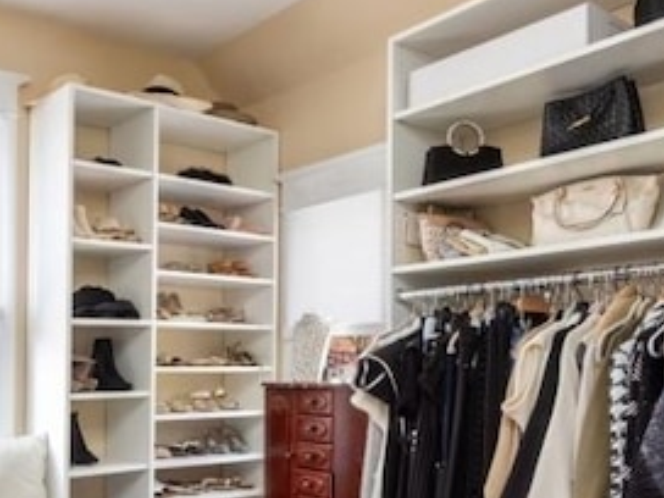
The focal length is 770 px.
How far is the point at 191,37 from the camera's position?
3.83 meters

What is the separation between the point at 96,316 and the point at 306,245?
1086 millimetres

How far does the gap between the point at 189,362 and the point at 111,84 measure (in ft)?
4.57

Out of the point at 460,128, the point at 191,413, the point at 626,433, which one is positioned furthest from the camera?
the point at 191,413

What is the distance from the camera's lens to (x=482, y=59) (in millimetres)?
2669

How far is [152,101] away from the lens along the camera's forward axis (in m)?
3.45

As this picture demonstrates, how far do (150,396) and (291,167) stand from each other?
134cm

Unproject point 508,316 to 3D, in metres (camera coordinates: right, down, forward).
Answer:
(0.50, 0.21, 2.34)

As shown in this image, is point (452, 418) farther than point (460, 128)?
No

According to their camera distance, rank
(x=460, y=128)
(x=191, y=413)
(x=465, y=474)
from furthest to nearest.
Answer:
(x=191, y=413) > (x=460, y=128) > (x=465, y=474)

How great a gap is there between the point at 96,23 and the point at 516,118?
1.92 m

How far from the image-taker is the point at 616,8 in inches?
107

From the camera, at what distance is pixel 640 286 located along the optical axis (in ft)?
8.01

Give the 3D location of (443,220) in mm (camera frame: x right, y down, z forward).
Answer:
(369, -85, 2803)

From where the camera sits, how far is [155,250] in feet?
10.9

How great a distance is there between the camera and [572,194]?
97.8 inches

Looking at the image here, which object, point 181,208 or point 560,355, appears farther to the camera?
point 181,208

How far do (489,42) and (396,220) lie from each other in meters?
0.63

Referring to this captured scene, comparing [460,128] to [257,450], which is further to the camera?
[257,450]

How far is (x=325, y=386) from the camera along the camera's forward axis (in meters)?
2.94

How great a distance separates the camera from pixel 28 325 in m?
3.25

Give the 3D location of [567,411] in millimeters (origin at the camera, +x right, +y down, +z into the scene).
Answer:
(587, 420, 2037)

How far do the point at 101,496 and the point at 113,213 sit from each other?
1349mm
